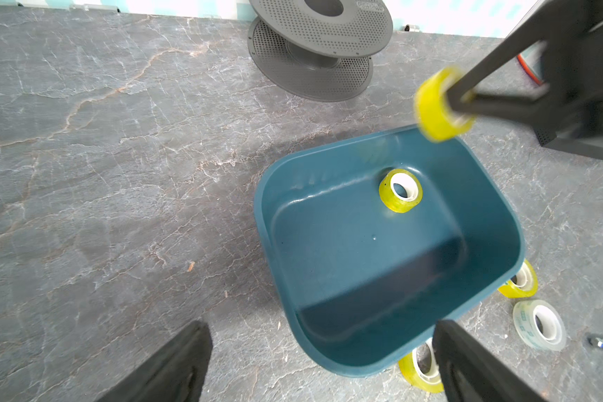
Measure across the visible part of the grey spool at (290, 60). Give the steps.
Real size ≈ 18.1 cm
Opposite edges: (248, 46), (365, 87)
Size in the image = √((365 - 248)² + (87 - 46)²) = 124 px
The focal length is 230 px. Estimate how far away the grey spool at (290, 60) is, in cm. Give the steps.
Distance from the camera = focal length · real size / size in the image = 230 · 18.1 / 124 = 33.6 cm
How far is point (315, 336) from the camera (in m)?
0.207
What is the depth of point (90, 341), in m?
0.175
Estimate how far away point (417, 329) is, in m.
0.178
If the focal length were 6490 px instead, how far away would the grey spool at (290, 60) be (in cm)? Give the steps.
Distance from the camera = focal length · real size / size in the image = 6490 · 18.1 / 124 = 947.3 cm
